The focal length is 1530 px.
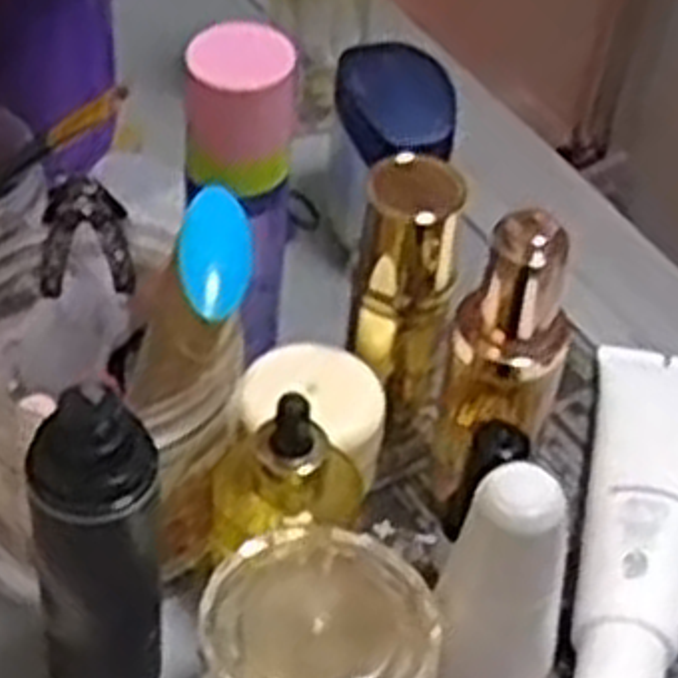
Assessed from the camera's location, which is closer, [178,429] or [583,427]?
[178,429]

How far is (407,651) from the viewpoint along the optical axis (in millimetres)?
462

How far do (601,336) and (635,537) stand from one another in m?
0.14

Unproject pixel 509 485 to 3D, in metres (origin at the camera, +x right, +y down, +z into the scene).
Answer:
(0.049, 0.043, 0.450)

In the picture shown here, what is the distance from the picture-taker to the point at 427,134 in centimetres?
62.0

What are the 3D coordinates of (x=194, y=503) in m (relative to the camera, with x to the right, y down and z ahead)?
(-0.048, 0.055, 0.511)

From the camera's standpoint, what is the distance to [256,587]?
0.46 meters

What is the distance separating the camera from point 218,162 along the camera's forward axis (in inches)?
20.67

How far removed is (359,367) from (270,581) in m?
0.12

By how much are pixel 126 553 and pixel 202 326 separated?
0.07 meters

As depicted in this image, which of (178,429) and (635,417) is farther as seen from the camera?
(635,417)

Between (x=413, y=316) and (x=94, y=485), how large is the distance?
6.74 inches

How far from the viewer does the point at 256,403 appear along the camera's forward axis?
551 millimetres

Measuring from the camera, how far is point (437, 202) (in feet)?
1.76

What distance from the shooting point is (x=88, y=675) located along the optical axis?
48.8 cm

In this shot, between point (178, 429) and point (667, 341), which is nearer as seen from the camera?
point (178, 429)

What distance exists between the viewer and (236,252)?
0.49 meters

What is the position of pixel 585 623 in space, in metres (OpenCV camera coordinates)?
(0.082, 0.096, 0.520)

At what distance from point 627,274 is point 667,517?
0.495ft

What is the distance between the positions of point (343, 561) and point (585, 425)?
173mm

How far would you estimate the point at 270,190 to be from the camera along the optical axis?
0.54 metres
